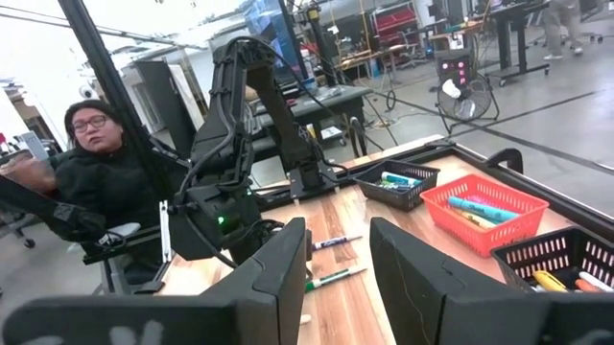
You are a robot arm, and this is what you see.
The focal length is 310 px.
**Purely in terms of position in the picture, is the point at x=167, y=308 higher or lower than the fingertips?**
The point at x=167, y=308 is lower in the picture.

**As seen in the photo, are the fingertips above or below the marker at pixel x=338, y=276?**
The fingertips appear above the marker at pixel x=338, y=276 in the photo.

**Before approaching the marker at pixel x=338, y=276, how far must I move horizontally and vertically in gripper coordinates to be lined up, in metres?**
Move 0.036 m to the right and 0.268 m down.

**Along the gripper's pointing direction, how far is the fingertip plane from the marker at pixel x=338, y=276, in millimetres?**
Something like 307 mm.

